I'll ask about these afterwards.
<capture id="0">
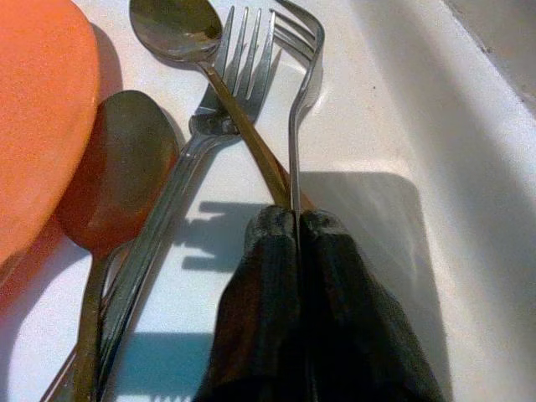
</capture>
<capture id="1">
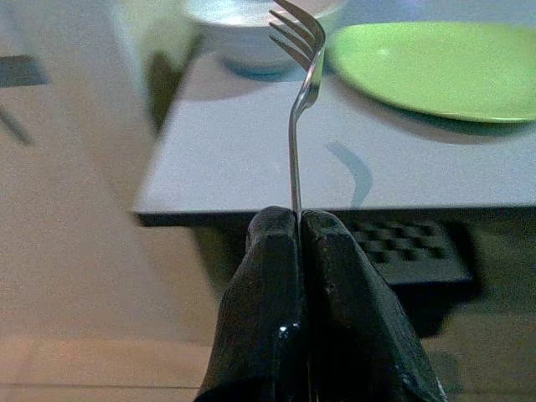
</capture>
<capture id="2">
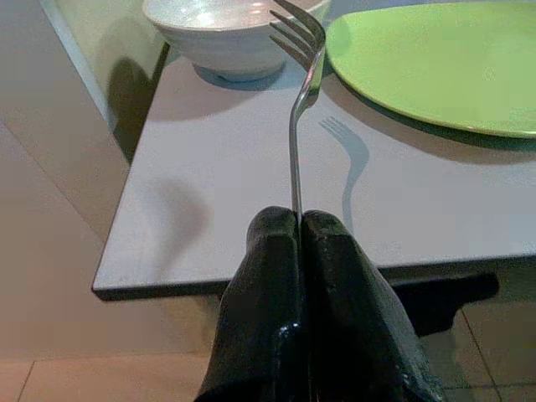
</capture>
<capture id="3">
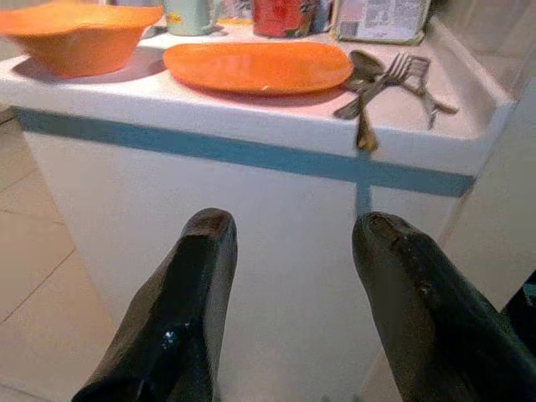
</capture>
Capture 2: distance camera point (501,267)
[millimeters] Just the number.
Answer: 167
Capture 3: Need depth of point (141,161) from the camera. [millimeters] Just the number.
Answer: 405
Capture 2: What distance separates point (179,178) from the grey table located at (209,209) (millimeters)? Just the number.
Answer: 37
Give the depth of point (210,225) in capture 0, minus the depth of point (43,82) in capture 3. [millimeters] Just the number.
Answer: -244
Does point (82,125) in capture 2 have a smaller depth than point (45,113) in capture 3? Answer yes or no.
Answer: yes
